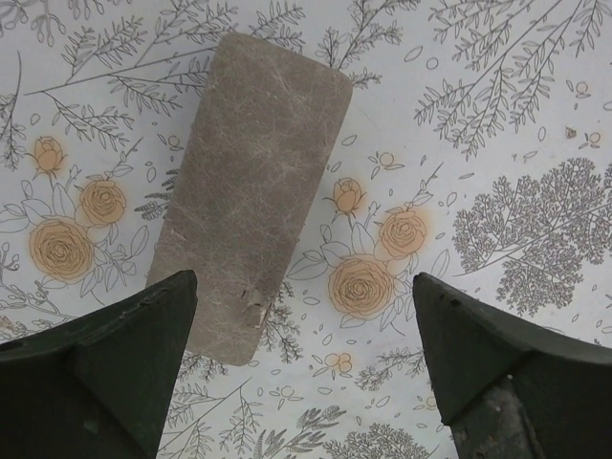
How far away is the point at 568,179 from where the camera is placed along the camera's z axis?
210mm

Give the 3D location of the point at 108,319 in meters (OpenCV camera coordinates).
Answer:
(-0.050, 0.022, 0.093)

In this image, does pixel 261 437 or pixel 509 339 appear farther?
pixel 261 437

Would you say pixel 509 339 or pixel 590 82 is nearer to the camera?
pixel 509 339

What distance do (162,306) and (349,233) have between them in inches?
5.01

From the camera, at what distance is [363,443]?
249mm

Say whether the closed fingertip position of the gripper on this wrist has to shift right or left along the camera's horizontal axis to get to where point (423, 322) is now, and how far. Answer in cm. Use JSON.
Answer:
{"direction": "right", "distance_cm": 4.5}

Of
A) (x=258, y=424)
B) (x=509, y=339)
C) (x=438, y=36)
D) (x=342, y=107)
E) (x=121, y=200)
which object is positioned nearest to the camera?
(x=509, y=339)

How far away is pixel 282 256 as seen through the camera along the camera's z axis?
18.7 centimetres

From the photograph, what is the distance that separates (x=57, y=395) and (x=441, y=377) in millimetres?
103

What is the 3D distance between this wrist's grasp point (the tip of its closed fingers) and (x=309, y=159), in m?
0.06

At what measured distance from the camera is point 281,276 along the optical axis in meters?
0.19

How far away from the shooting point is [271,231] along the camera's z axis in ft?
0.60

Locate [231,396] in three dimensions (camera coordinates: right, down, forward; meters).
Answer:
(-0.049, 0.107, 0.243)

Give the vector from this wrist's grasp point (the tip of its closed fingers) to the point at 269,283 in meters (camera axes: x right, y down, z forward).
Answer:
(-0.017, 0.006, 0.041)

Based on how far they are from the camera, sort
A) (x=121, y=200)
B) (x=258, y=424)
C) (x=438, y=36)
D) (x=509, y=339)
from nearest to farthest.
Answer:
(x=509, y=339)
(x=438, y=36)
(x=121, y=200)
(x=258, y=424)

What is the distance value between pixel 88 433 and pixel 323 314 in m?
0.16

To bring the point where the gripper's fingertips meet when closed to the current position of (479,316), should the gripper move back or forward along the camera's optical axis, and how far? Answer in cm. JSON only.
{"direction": "back", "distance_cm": 5.3}

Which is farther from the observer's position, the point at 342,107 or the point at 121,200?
the point at 121,200

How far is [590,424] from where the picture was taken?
0.191 feet

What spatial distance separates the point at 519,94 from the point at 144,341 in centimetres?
21.6

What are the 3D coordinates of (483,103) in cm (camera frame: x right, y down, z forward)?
(9.6, -7.1, 20.2)

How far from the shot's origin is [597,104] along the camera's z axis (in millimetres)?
201

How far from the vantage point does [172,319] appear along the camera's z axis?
0.12 m

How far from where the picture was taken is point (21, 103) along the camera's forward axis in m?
0.21

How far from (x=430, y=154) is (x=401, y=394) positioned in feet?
0.50

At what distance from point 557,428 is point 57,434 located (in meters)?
0.09
